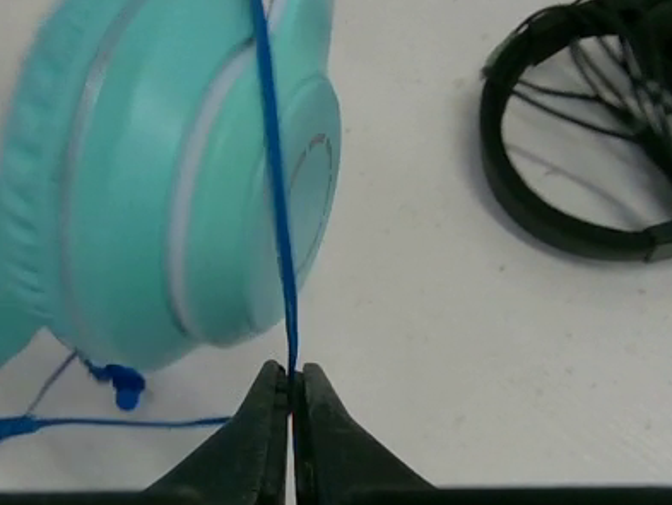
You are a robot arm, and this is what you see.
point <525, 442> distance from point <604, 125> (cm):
20.7
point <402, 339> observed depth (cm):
35.6
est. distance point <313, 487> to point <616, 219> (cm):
34.9
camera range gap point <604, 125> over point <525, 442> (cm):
9.6
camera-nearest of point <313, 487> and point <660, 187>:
point <313, 487>
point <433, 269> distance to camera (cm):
37.7
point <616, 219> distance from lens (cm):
38.7
